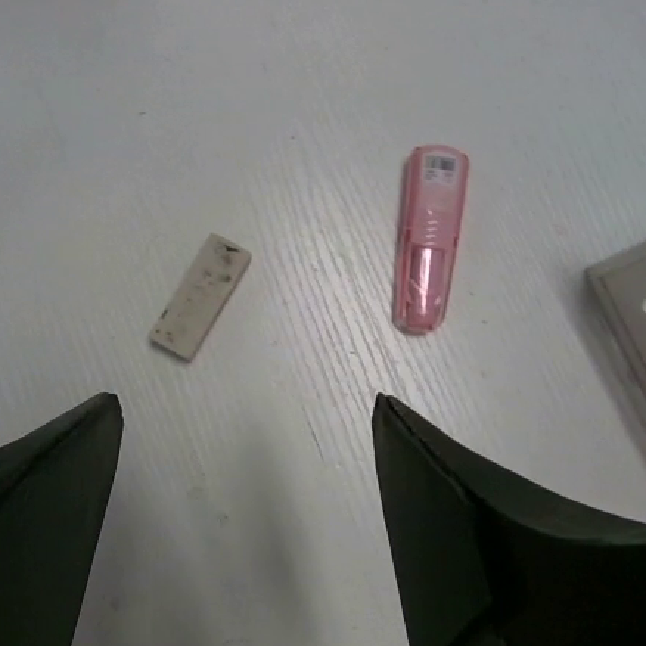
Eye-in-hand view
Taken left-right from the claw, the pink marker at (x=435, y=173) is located 7.9 cm right.
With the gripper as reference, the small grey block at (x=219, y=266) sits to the left.
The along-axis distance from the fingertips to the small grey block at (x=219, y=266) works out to 10.3 cm.
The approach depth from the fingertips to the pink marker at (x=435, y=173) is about 14.0 cm.
